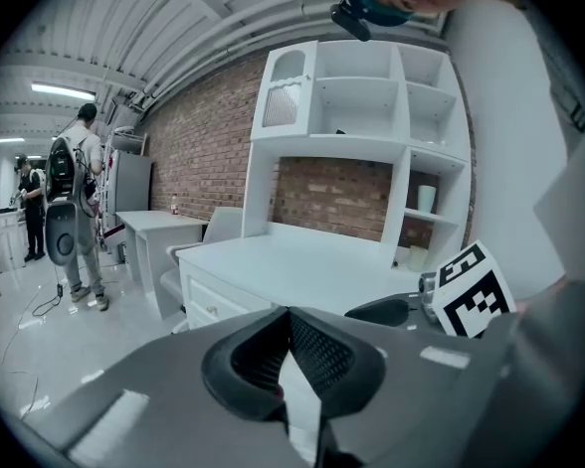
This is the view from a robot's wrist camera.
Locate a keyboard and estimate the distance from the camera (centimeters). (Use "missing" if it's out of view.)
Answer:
missing
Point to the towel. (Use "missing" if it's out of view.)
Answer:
missing
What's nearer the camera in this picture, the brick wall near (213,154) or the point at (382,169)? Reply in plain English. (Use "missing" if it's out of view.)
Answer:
Comparing the brick wall near (213,154) and the point at (382,169), the smaller distance from the camera belongs to the point at (382,169).
